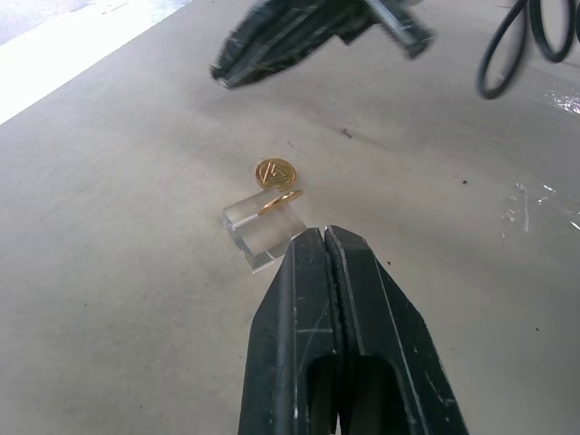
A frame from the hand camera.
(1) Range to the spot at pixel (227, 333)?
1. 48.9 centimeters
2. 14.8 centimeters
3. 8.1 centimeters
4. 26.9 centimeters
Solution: 2. 14.8 centimeters
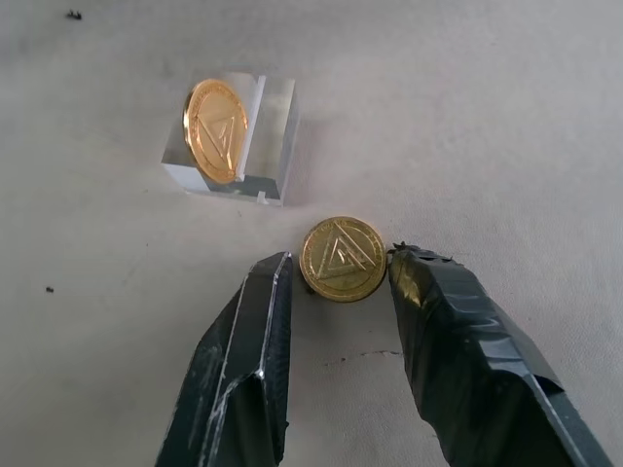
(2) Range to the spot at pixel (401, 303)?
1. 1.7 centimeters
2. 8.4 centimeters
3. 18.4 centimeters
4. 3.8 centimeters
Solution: 2. 8.4 centimeters
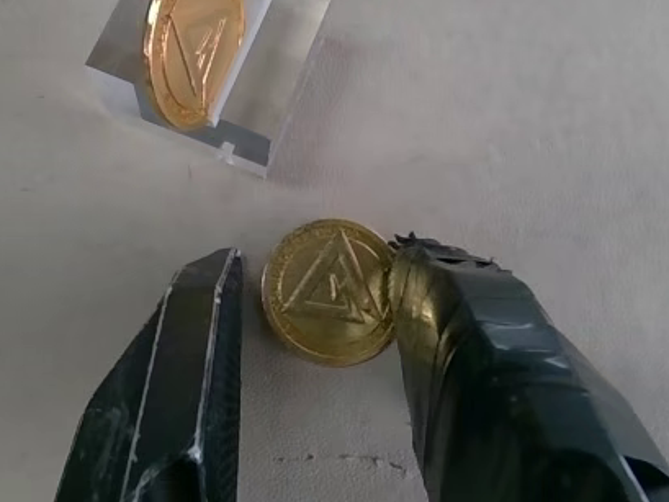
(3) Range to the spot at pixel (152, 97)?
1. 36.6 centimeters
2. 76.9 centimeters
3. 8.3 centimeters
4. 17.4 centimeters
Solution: 3. 8.3 centimeters
